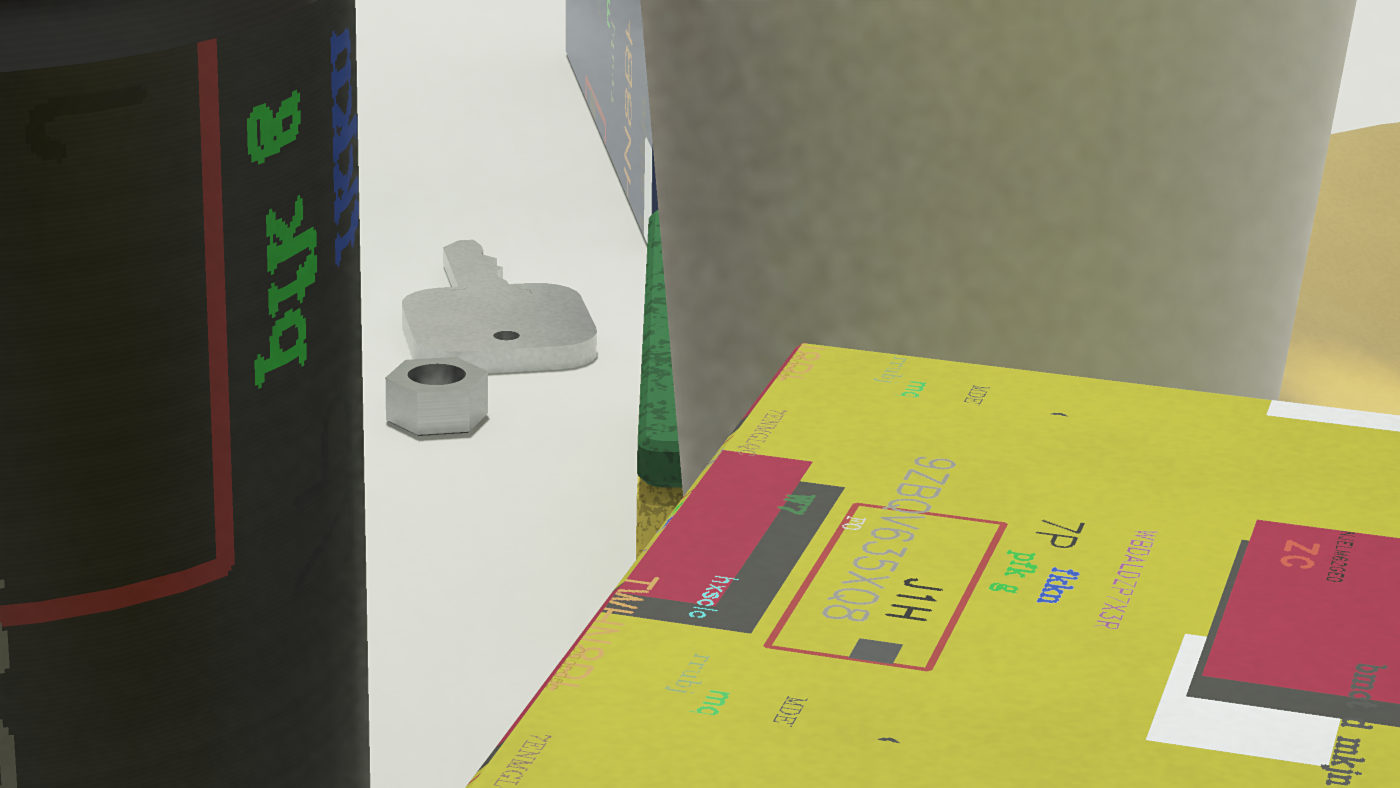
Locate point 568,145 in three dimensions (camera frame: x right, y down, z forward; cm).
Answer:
(-2.4, -4.4, 61.3)

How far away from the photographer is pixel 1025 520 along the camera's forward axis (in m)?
0.239

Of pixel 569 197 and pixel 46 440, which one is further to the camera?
pixel 569 197

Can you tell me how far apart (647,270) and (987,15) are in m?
0.165

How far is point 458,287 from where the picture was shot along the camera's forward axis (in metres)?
0.532

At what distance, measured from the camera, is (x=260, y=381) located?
0.291 meters

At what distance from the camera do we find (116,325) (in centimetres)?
27.9

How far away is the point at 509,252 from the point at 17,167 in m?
0.290

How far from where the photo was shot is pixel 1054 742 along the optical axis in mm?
209

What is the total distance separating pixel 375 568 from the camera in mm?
444

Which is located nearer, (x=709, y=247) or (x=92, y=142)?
(x=92, y=142)

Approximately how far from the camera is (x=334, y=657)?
31.1 centimetres

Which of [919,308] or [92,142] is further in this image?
[919,308]

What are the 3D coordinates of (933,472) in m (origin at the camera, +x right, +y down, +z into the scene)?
(0.017, 0.006, 0.247)

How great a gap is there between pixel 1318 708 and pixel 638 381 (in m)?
0.298

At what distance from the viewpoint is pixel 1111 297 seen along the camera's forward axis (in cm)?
31.7

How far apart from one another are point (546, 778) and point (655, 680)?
0.015m
